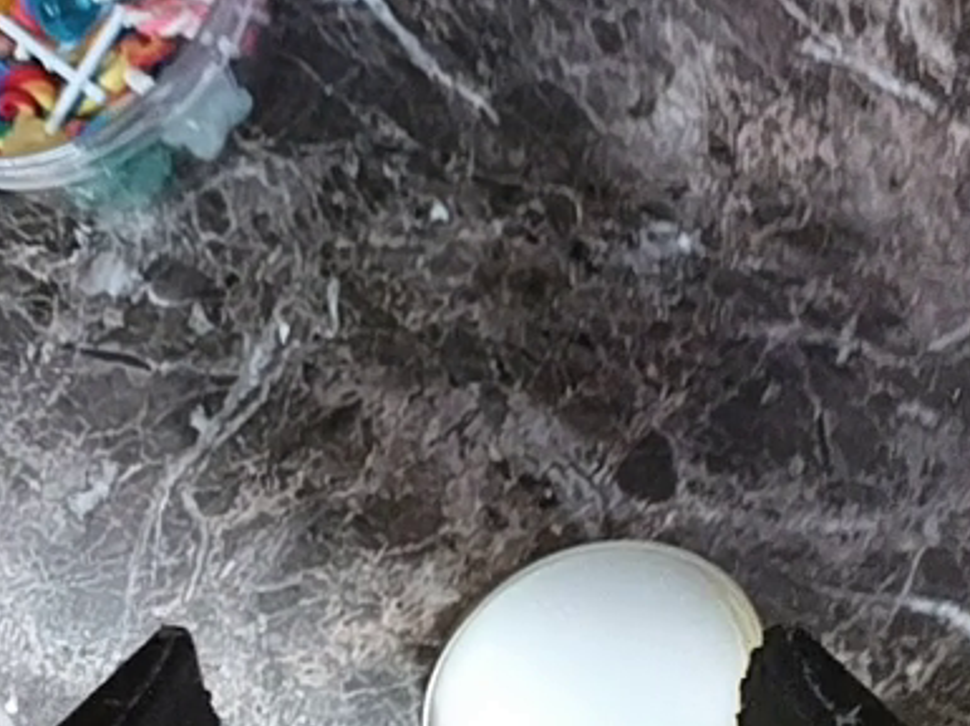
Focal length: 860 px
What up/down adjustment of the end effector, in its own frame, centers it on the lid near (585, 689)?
It's 0.091 meters down.
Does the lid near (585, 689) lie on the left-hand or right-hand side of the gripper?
For the lid near (585, 689), it's right.
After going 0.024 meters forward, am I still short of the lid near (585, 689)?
Yes
